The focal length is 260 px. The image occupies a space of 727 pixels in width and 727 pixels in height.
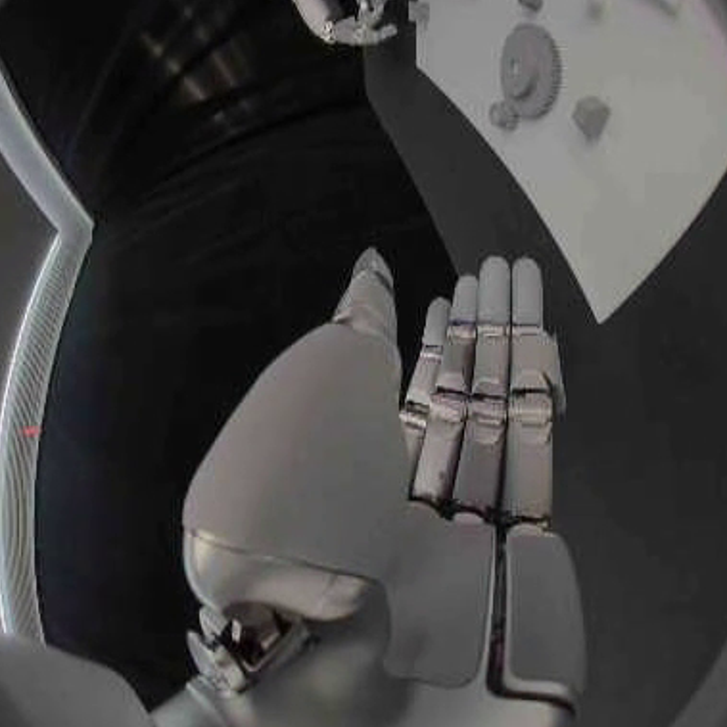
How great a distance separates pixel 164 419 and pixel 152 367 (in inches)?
7.53

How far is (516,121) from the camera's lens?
161 millimetres

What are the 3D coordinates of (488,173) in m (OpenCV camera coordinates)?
(0.139, -0.166, 0.239)

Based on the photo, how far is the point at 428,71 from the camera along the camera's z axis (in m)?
0.273

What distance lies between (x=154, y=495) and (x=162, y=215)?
1.227 m

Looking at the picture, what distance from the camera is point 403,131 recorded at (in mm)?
427

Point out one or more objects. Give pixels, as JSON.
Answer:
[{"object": "board", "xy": [643, 173]}]

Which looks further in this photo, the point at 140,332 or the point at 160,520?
the point at 140,332

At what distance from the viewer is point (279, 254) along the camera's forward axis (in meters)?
0.861

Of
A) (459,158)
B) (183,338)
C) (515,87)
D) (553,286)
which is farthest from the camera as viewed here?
(183,338)

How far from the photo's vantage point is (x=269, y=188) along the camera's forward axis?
40.80 inches

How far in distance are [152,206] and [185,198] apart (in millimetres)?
316

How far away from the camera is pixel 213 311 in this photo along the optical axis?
2.623 ft

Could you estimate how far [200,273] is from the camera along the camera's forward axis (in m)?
0.883

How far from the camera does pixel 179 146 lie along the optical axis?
4.470 ft

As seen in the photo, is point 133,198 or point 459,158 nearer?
point 459,158

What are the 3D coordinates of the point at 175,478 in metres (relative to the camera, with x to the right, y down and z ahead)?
(-0.523, 0.267, 0.595)

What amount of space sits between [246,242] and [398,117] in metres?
0.712
